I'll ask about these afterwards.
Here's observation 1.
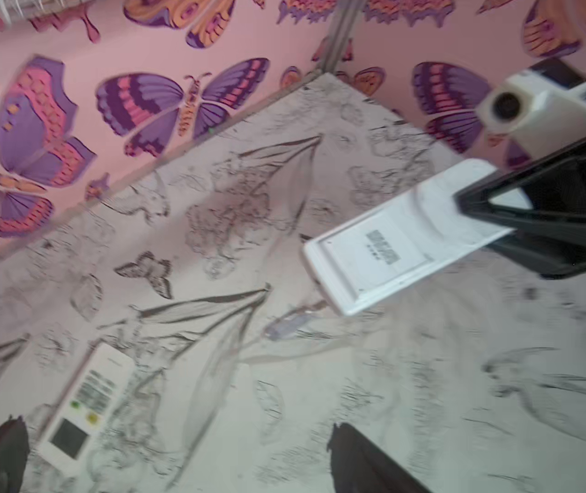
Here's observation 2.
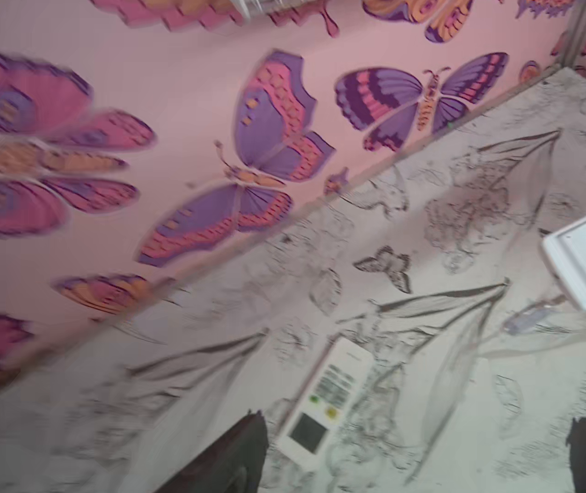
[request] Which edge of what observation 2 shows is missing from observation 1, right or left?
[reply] left
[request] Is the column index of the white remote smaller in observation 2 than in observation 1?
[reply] no
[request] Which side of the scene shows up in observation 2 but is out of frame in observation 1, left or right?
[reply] left
